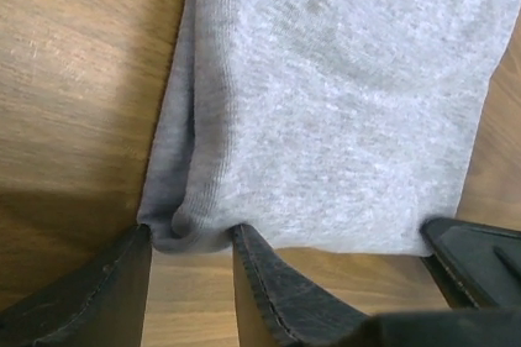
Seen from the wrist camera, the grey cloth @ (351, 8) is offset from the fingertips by 2.2 in to the right.
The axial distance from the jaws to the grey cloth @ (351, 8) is 2.7 in.
